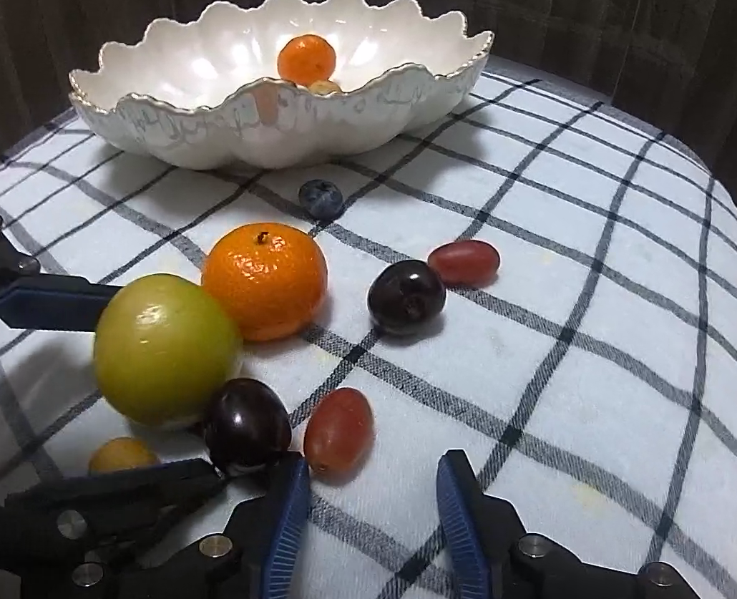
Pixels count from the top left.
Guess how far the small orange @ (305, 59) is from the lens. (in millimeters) 286
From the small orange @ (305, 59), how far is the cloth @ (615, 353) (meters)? 0.27
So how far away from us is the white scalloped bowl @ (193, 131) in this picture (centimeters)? 18
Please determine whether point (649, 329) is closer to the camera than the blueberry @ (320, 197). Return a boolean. True
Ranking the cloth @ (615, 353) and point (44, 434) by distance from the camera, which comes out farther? cloth @ (615, 353)
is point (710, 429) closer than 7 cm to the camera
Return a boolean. False
